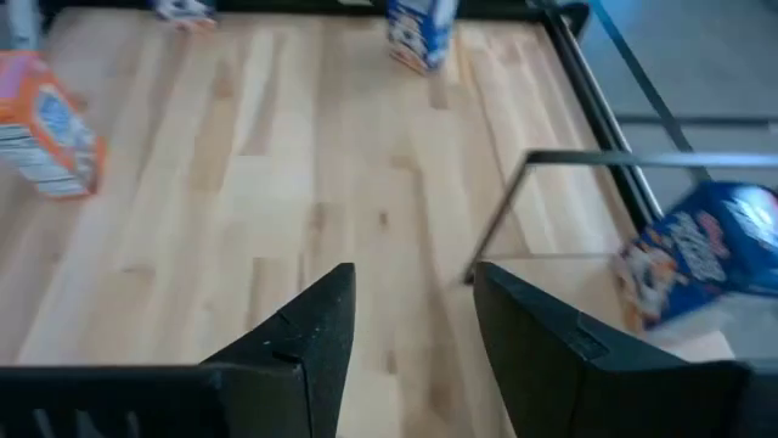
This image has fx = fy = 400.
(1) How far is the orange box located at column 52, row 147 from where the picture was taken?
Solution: about 35.1 centimetres
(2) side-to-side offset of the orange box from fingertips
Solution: left: 30.7 centimetres
